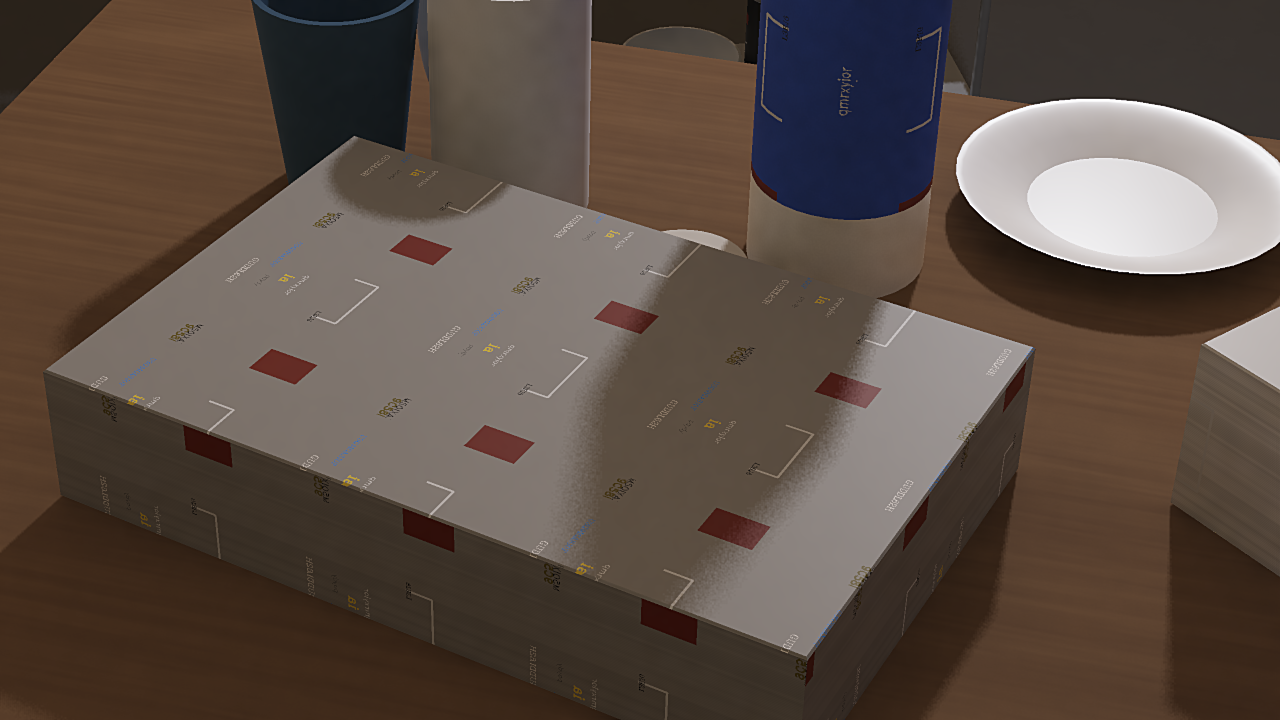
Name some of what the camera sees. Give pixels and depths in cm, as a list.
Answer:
- plate (1124,186): 107.5 cm

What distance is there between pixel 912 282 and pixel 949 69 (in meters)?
2.000

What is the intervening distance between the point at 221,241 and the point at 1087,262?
355 mm

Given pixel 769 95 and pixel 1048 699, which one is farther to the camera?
pixel 769 95

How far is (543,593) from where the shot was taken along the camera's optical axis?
779 mm

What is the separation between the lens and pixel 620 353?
866 mm

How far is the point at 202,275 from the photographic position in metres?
0.901

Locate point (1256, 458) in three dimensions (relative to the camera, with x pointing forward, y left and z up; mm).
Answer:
(850, -218, -35)

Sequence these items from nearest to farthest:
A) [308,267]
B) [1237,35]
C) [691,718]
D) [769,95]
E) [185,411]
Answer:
[691,718] → [185,411] → [308,267] → [769,95] → [1237,35]

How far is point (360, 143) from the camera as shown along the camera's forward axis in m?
0.984

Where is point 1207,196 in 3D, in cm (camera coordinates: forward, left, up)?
(106.9, -25.2, 7.3)

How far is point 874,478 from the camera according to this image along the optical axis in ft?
2.657

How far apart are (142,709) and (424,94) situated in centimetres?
42.4

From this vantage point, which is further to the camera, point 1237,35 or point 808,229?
point 1237,35

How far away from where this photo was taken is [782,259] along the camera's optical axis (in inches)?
39.34

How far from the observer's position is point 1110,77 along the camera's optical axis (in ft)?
9.810

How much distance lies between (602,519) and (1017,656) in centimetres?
15.4

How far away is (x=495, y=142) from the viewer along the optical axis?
1.005 metres
